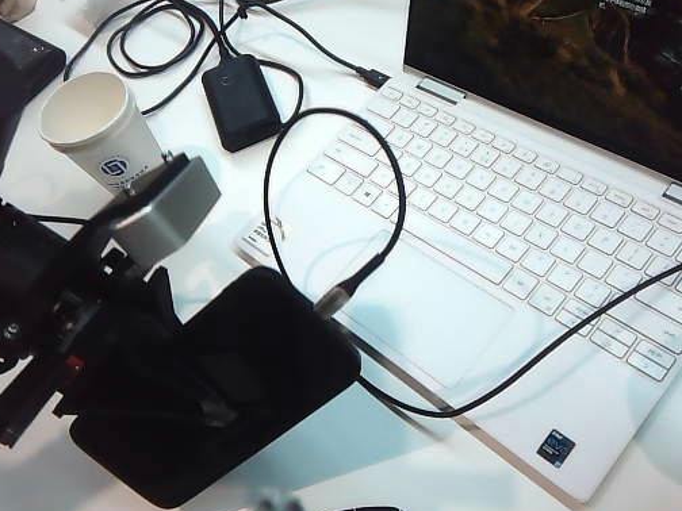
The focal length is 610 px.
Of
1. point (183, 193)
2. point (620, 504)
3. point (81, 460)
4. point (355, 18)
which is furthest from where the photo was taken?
point (355, 18)

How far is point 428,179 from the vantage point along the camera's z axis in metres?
0.461

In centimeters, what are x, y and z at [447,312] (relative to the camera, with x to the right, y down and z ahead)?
(7.0, 3.8, 40.3)

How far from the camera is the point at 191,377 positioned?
316 mm

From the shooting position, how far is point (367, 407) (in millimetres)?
391

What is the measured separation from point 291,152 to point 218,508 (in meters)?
0.283

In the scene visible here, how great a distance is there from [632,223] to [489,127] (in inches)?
5.03

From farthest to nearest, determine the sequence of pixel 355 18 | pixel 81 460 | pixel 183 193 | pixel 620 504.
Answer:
pixel 355 18, pixel 81 460, pixel 620 504, pixel 183 193

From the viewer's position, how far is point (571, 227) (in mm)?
412

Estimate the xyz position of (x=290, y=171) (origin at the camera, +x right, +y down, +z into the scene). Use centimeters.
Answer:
(-4.2, -7.0, 50.9)

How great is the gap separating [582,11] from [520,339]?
0.703 feet

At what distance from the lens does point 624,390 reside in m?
0.353

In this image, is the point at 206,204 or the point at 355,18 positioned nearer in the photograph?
the point at 206,204

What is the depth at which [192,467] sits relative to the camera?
345 millimetres

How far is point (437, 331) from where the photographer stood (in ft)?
1.307

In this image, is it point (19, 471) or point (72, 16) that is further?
point (72, 16)

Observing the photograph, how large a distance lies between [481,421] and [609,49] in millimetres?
250

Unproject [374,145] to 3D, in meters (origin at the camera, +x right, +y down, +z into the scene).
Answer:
(0.026, -0.088, 0.490)

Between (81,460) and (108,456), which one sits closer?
(108,456)

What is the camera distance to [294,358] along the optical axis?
319 millimetres

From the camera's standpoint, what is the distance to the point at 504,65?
461mm

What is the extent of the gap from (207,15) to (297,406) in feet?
1.507

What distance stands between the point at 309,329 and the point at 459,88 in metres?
0.277
